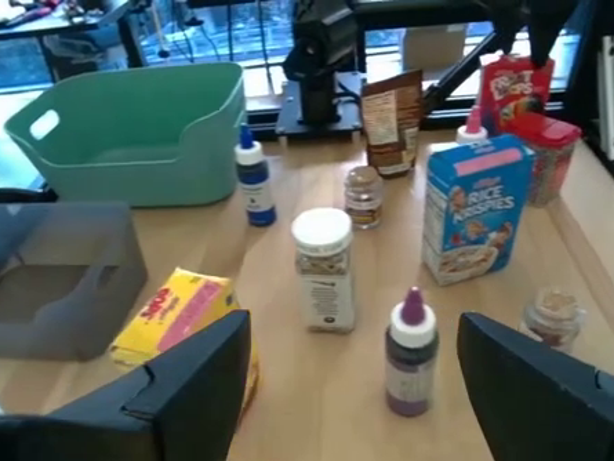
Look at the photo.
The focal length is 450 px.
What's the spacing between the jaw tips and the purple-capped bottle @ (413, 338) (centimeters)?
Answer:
17.8 centimeters
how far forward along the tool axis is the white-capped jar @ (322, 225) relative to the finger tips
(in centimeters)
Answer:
23.1 centimeters
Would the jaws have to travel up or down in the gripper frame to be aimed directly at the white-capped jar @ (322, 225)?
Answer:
down
